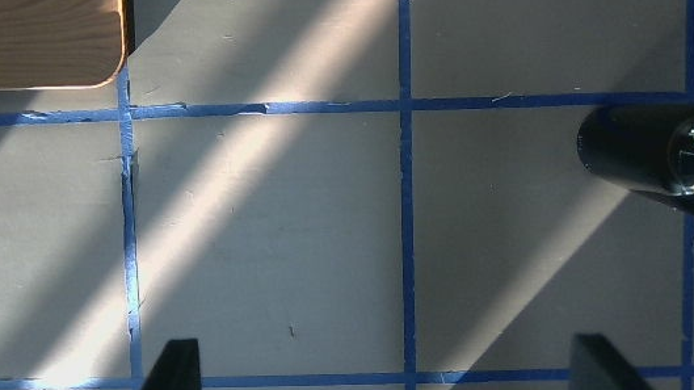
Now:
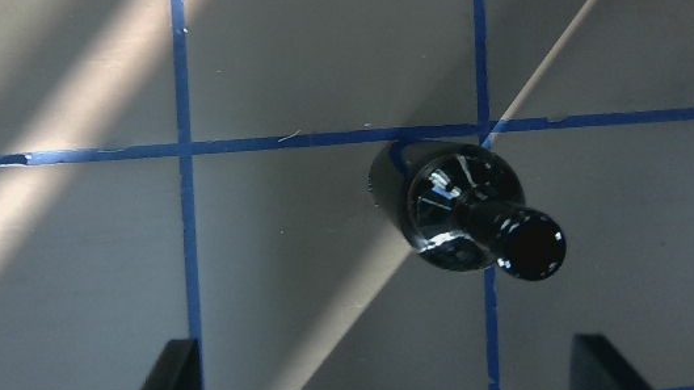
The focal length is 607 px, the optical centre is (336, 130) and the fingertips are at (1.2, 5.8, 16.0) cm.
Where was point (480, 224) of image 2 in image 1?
out of view
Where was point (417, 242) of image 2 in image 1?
[675, 188]
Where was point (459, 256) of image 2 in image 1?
out of view
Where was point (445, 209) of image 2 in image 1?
out of view
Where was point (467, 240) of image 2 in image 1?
out of view
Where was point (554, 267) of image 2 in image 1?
out of view
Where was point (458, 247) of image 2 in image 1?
out of view
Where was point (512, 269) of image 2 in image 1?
out of view
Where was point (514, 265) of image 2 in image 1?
out of view
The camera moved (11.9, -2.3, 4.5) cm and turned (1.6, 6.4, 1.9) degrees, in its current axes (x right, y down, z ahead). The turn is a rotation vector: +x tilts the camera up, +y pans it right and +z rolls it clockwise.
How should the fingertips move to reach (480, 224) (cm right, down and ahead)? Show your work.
Match in image 1: out of view, so can't triangulate
Estimated depth ≈ 28.8 cm
Right of the camera = (x - centre x) * depth / focal length = (480 - 336) * 28.8 / 607 = 6.8 cm
Down from the camera = (y - centre y) * depth / focal length = (224 - 130) * 28.8 / 607 = 4.5 cm
From the fingertips = (right, down, depth) - fingertips = (6.8, 4.5, 28.8) - (1.2, 5.8, 16.0) = (5.6, -1.3, 12.8) cm
Between the fingers? no
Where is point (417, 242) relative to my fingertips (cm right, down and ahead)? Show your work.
Match in image 1: (675, 188)
Lens distortion: small
Corrected for the turn = (675, 188) rotated by (-1.6, -6.4, -1.9) degrees = (594, 192)
Shift in x = 594 - 417 = 177 px
Pixels from centre = 594 - 336 = 258 px
Depth = (focal length * move right - pixels from centre * move ahead) / shift = (607 * 11.9 - 258 * 4.5) / 177 = (7223.3 - 1161) / 177 = 6062.3 / 177 = 34.3 cm
Right of the camera = (x - centre x) * depth / focal length = (417 - 336) * 34.3 / 607 = 4.6 cm
Down from the camera = (y - centre y) * depth / focal length = (242 - 130) * 34.3 / 607 = 6.3 cm
From the fingertips = (right, down, depth) - fingertips = (4.6, 6.3, 34.3) - (1.2, 5.8, 16.0) = (3.4, 0.5, 18.3) cm
Between the fingers? no
